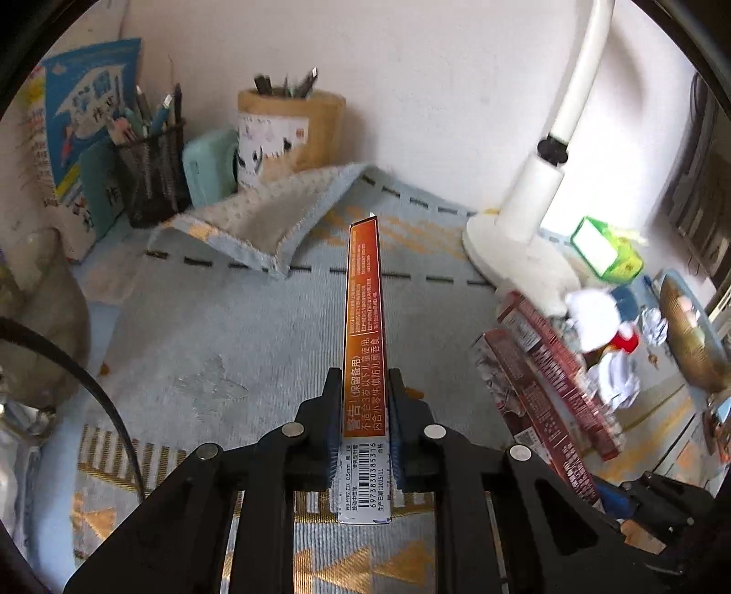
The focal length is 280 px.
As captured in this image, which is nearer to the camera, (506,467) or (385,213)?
(506,467)

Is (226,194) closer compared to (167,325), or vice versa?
(167,325)

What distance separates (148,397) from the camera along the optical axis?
4.73 inches

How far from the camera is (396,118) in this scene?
0.253m

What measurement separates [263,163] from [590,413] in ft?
1.033

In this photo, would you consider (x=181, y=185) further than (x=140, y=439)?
Yes

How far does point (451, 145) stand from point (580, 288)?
8.75 inches

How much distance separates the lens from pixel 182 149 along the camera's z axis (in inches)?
8.05

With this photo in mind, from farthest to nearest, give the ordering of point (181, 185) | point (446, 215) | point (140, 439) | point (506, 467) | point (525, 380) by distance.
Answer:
point (446, 215) → point (181, 185) → point (525, 380) → point (140, 439) → point (506, 467)

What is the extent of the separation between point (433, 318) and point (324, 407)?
0.130 m

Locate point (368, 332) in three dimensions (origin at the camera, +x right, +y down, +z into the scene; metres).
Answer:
(0.003, 0.012, 0.119)

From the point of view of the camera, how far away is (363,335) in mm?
118

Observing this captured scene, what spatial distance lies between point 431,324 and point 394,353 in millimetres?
40

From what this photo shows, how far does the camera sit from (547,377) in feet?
0.552

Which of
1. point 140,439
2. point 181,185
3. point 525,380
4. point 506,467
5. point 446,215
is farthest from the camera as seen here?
point 446,215

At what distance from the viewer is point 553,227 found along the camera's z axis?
36.5cm

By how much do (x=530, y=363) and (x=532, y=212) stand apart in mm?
170

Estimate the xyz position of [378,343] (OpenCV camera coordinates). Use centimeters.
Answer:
(0.7, 1.6, 11.4)

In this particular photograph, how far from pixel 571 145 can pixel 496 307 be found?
28.2cm

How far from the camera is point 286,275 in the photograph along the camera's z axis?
201 mm

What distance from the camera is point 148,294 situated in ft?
0.543

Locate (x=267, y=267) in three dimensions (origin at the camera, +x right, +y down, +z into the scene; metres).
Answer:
(-0.067, -0.026, 0.190)

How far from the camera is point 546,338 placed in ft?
0.553
